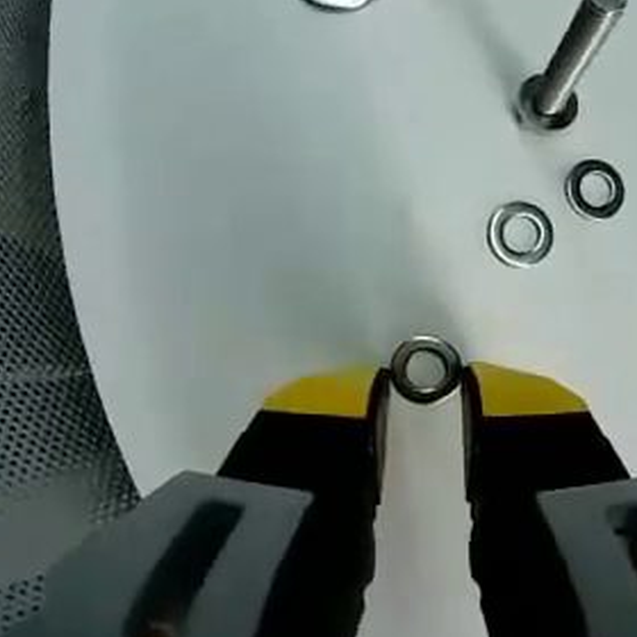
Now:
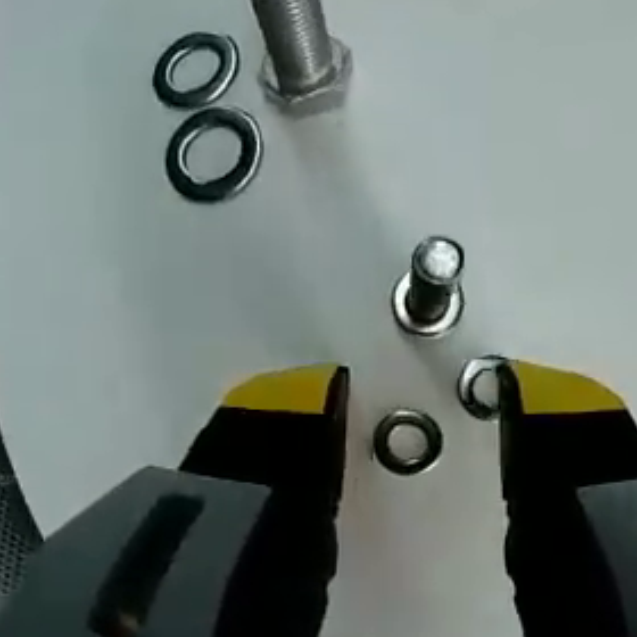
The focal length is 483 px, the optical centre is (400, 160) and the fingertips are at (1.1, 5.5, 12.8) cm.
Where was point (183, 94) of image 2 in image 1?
out of view
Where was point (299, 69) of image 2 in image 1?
out of view
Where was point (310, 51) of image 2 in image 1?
out of view
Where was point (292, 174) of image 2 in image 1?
out of view
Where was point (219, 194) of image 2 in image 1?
[350, 6]
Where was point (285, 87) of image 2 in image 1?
out of view
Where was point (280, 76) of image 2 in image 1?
out of view
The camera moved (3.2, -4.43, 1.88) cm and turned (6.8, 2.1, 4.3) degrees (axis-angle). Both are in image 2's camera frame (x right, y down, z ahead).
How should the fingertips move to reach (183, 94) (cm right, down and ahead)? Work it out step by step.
In image 1: out of view, so can't triangulate
Depth by eye ≈ 16.7 cm
Right of the camera ≈ -8.2 cm
Down from the camera ≈ -2.5 cm
Offset = (right, down, depth) - fingertips = (-8.2, -2.5, 16.7) - (1.1, 5.5, 12.8) = (-9.3, -8.0, 3.9) cm
Between the fingers? no
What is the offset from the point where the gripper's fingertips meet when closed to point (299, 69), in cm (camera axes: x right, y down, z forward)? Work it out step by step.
In image 1: out of view, so can't triangulate
Depth by eye ≈ 14.1 cm
Right of the camera = (x - centre x) · depth / focal length = (299 - 400) · 14.1 / 483 = -2.9 cm
Down from the camera = (y - centre y) · depth / focal length = (69 - 160) · 14.1 / 483 = -2.7 cm
Offset = (right, down, depth) - fingertips = (-2.9, -2.7, 14.1) - (1.1, 5.5, 12.8) = (-4.0, -8.2, 1.3) cm
Between the fingers? no
